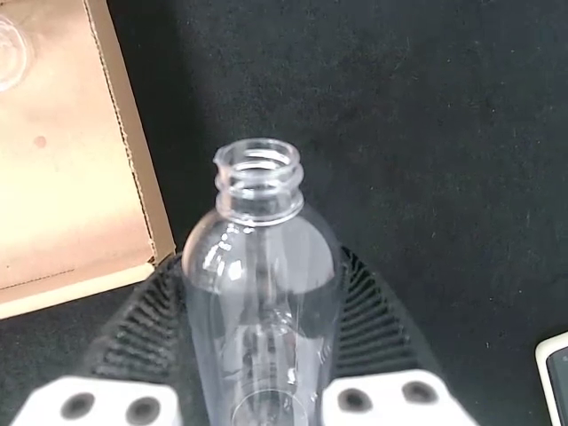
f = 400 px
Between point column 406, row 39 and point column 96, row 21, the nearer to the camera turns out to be point column 96, row 21.
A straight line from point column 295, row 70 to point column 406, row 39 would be 6.2cm long.
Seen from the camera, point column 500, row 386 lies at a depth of 23.5cm.
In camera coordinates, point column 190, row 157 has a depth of 21.4cm.
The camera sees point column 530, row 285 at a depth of 23.3cm.
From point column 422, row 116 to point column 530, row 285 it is 11.5cm.
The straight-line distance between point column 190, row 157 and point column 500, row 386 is 22.0cm.
